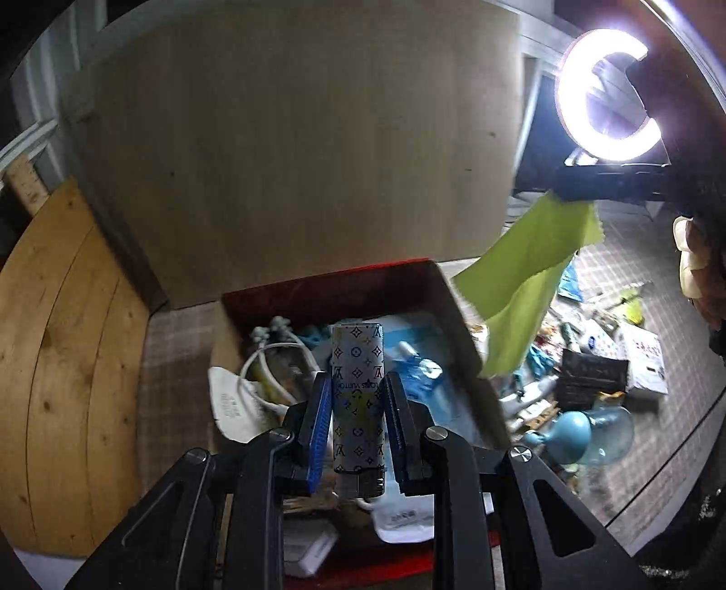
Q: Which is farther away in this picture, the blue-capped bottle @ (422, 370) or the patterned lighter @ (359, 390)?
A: Of the pair the blue-capped bottle @ (422, 370) and the patterned lighter @ (359, 390), the one farther out is the blue-capped bottle.
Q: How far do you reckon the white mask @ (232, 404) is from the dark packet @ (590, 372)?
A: The distance from the white mask @ (232, 404) to the dark packet @ (590, 372) is 0.437 m.
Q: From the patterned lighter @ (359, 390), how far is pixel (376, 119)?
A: As the crow flies, the patterned lighter @ (359, 390) to pixel (376, 119) is 0.292 m.
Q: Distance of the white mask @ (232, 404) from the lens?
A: From the lens, the white mask @ (232, 404) is about 0.233 m away.
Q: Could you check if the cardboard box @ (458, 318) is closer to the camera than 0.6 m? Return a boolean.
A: True
